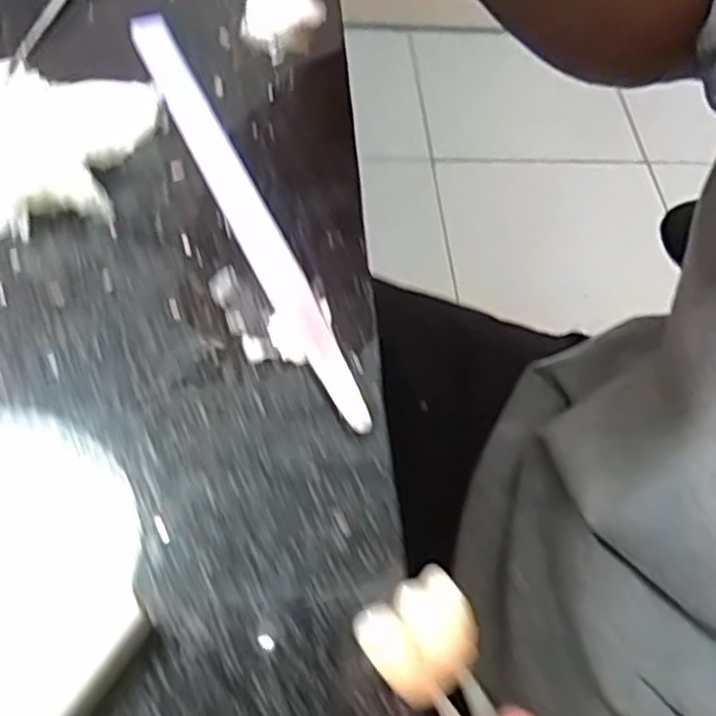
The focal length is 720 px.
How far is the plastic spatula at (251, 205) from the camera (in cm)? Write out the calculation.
Opposite edges: (140, 18), (367, 434)
Physical span ≈ 11.7 cm
Span in pixels = √((367 − 140)² + (434 − 18)²) = 474 px
Distance from the camera = focal length × physical span ÷ span in pixels = 720 × 11.7 ÷ 474 = 17.8 cm
